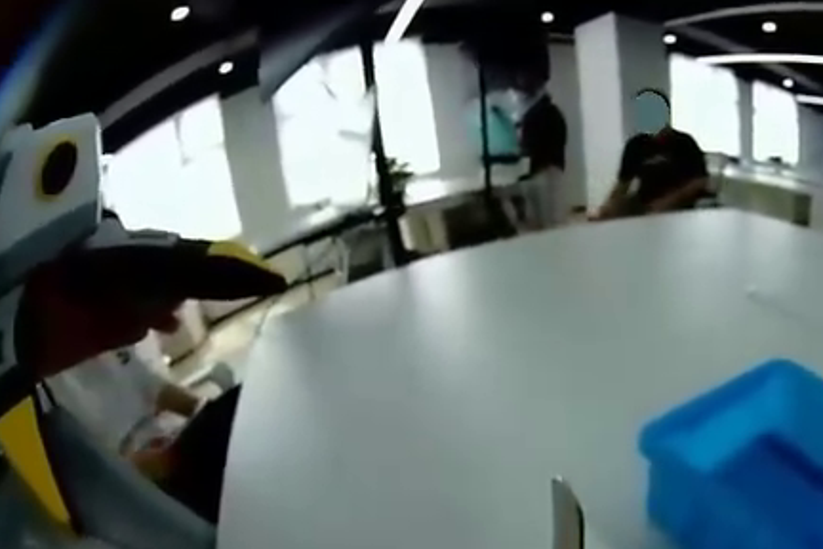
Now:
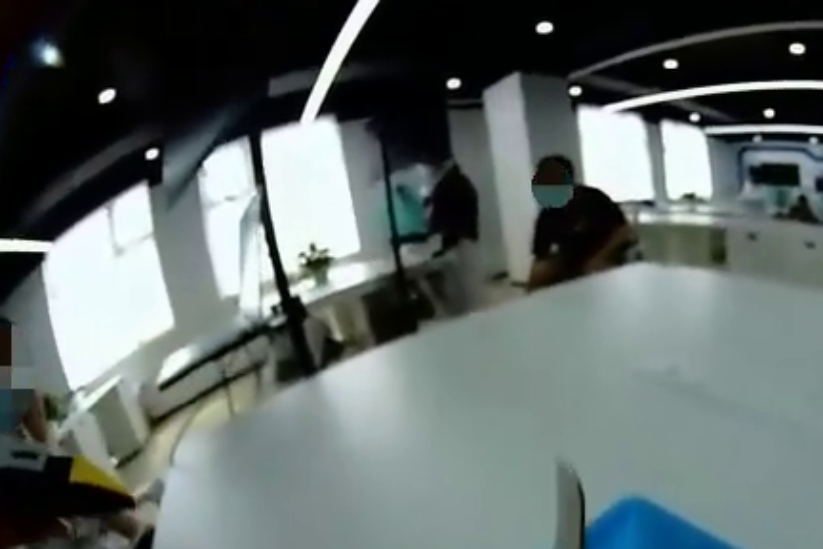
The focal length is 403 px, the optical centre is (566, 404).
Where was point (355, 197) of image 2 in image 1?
[438, 118]
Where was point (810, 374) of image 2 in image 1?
out of view
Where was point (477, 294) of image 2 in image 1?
[559, 220]
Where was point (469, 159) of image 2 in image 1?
[561, 91]
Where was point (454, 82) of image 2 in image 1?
[548, 16]
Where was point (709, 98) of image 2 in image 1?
[804, 66]
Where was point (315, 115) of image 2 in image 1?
[400, 36]
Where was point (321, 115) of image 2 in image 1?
[406, 37]
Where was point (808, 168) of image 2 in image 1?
out of view
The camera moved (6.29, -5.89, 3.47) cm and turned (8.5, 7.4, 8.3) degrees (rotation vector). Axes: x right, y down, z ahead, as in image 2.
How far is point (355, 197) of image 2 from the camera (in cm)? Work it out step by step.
Same point in image 1: (438, 118)
Lens distortion: too large to triangulate
Depth by eye ≈ 331.0 cm
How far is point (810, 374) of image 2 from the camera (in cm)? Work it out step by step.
Same point in image 1: out of view, so can't triangulate
Depth by eye ≈ 40.7 cm
